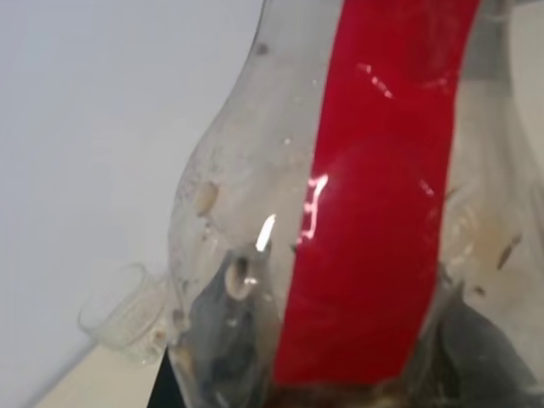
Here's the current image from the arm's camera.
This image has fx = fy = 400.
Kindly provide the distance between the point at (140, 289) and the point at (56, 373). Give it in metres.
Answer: About 0.179 metres, straight-line.
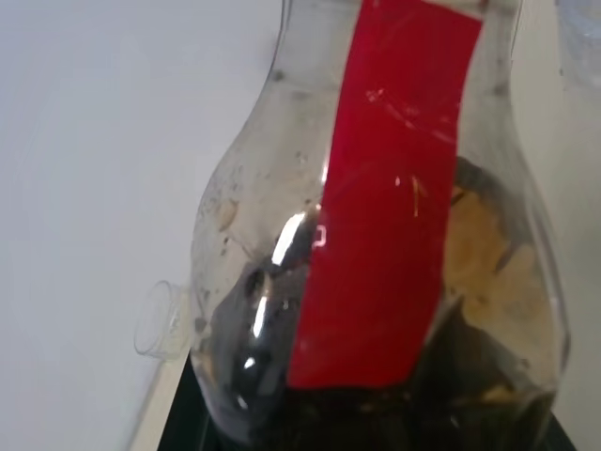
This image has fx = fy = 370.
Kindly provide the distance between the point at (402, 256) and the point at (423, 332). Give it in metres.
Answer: About 0.030 metres, straight-line.
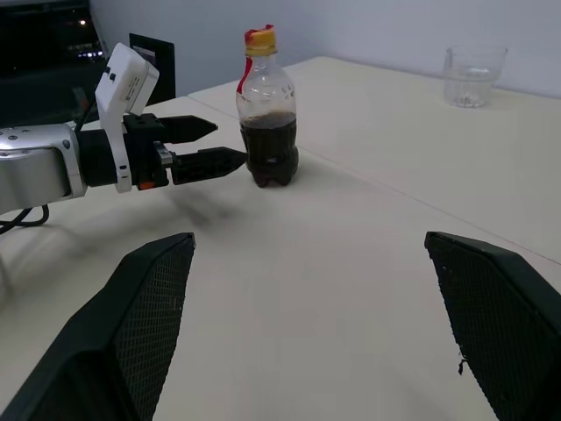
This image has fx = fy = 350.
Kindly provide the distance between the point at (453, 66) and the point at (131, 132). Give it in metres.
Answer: About 0.468 metres, straight-line.
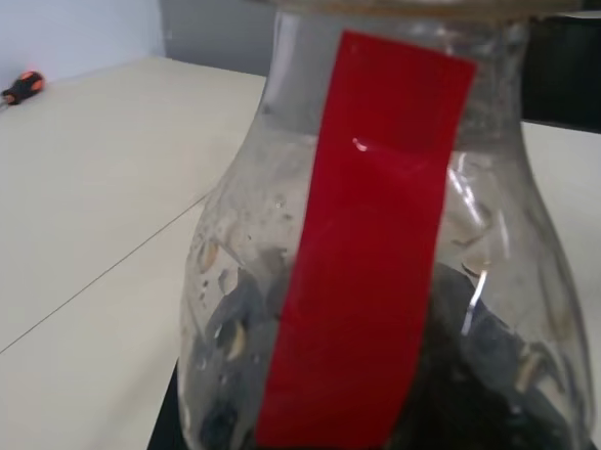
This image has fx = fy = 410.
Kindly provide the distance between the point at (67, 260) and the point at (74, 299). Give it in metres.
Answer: About 0.044 metres, straight-line.
